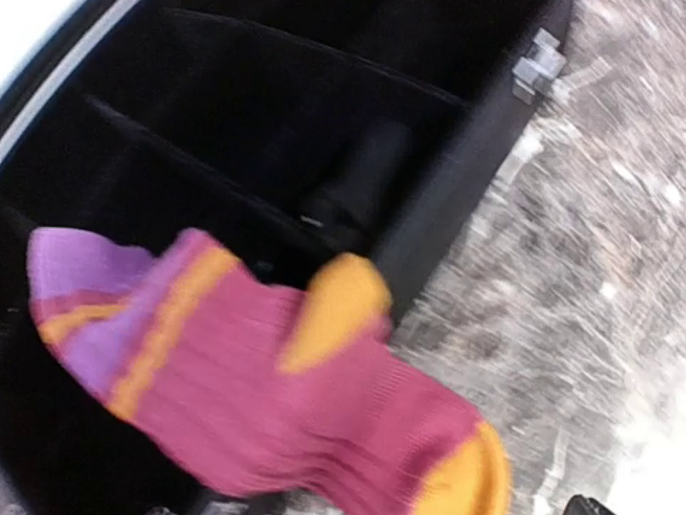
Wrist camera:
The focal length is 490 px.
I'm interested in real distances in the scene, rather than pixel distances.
* **the spot at 115,334 / the spot at 554,186 distance:** 9 inches.
* **sensor-to-spot at 465,500 distance:** 7 inches.
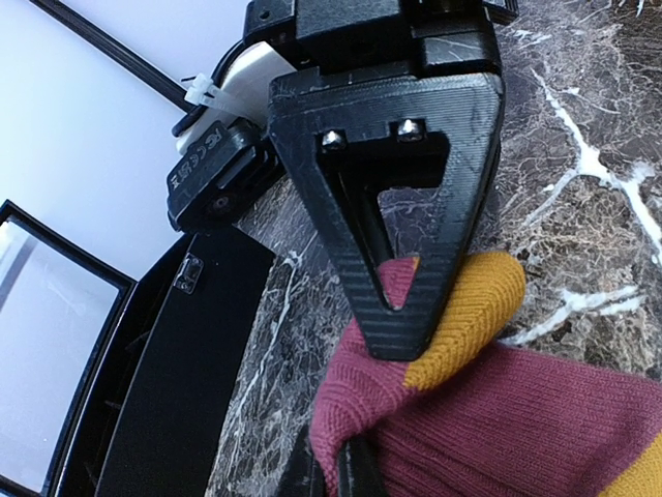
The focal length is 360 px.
* **the spot at 206,284 / the spot at 497,256 distance:** 9 inches.
* **sensor-to-spot at 540,275 distance:** 5 inches.
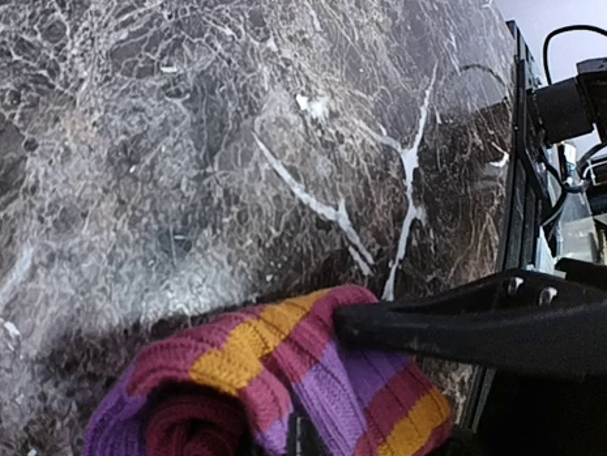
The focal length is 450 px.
* **the spot at 112,312 / the spot at 94,194 distance:** 1 inch.
* **sensor-to-spot at 357,132 distance:** 7 inches.
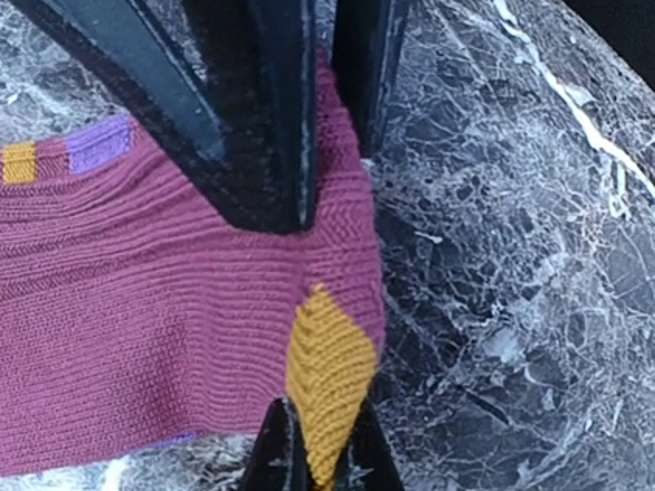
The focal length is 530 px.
* **the spot at 587,381 / the spot at 564,39 distance:** 6 inches.
* **sensor-to-spot at 564,39 distance:** 9 inches.
